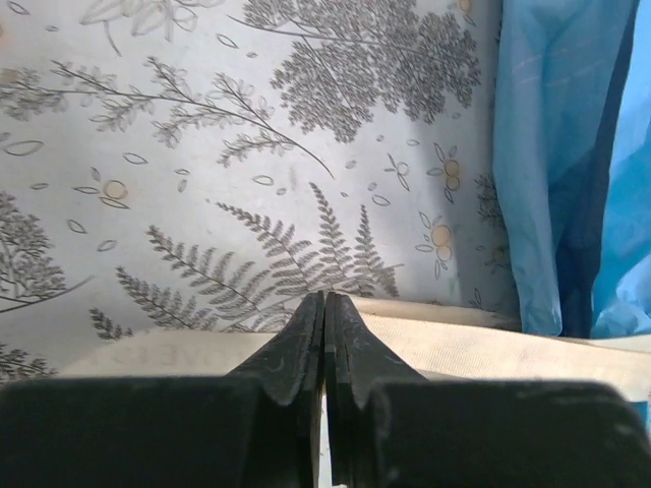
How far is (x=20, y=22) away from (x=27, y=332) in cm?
10.9

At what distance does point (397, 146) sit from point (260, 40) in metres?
0.080

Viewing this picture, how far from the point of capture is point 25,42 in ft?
0.509

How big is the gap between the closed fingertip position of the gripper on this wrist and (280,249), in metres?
0.054

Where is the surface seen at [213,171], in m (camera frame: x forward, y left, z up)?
(0.182, 0.046, 0.030)

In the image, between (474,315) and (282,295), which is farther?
(474,315)

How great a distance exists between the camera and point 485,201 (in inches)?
9.57

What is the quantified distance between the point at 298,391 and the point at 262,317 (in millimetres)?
126

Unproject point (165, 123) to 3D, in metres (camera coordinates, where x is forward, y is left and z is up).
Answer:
(0.174, 0.063, 0.048)

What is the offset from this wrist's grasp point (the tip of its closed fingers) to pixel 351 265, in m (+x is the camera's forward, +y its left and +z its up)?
(0.060, -0.011, 0.010)

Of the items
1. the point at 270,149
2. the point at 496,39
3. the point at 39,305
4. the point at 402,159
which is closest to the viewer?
the point at 39,305

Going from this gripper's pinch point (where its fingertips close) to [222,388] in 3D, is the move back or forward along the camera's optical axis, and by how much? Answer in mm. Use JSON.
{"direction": "back", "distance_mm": 116}

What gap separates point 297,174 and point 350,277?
5.4 cm

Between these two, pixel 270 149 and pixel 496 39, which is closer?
pixel 270 149

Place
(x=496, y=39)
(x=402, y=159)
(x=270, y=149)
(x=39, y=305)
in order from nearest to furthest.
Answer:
1. (x=39, y=305)
2. (x=270, y=149)
3. (x=402, y=159)
4. (x=496, y=39)

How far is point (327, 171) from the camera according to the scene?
0.666 ft

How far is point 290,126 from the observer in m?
0.196

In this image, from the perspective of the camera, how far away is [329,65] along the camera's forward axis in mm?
203

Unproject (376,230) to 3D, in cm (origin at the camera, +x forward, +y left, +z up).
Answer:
(21.5, -2.5, 0.7)

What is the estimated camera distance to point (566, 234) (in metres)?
0.212

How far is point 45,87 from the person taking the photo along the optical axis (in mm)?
158

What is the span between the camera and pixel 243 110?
18.7cm

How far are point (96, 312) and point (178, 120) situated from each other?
8.1cm

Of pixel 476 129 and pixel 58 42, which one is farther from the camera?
pixel 476 129

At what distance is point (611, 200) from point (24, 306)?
0.780 feet

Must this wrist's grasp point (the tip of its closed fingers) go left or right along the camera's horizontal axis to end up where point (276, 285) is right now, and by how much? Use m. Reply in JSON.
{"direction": "left", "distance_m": 0.023}

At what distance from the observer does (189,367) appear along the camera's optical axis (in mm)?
180
